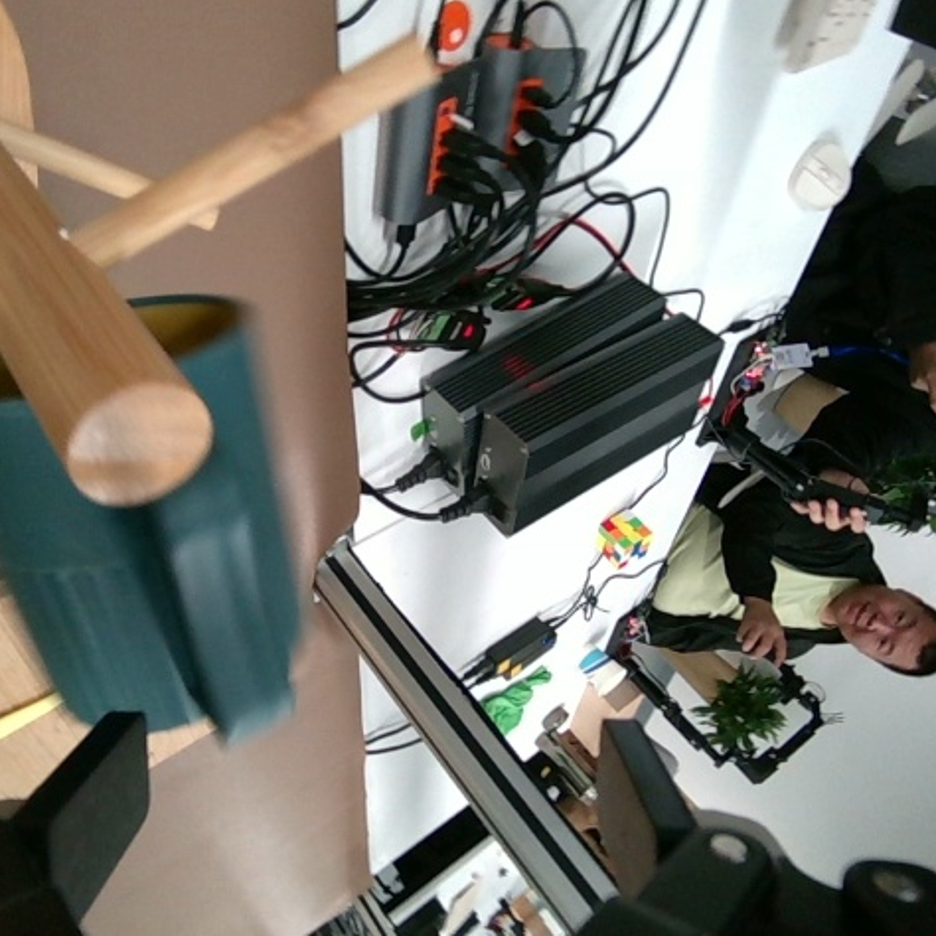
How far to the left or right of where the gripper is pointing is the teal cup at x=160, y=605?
Just about 44 mm left.
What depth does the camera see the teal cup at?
About 158 mm from the camera.
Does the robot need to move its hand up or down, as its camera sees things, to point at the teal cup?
Needs to go up.
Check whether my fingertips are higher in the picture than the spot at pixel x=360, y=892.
Yes.
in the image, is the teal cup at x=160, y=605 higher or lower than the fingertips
In the image, the teal cup at x=160, y=605 appears higher than the fingertips.
